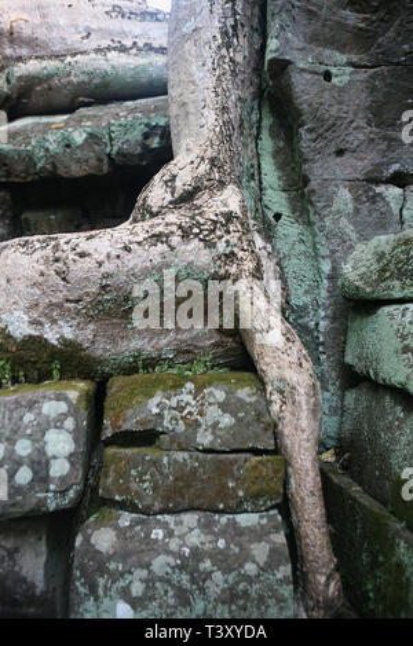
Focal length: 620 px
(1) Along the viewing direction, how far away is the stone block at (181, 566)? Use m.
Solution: roughly 1.42 m
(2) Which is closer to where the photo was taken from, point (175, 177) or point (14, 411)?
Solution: point (14, 411)
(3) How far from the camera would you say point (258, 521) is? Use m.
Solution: roughly 1.47 m
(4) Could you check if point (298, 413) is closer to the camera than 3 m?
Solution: yep
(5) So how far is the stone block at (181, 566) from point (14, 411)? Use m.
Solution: roughly 0.54 m
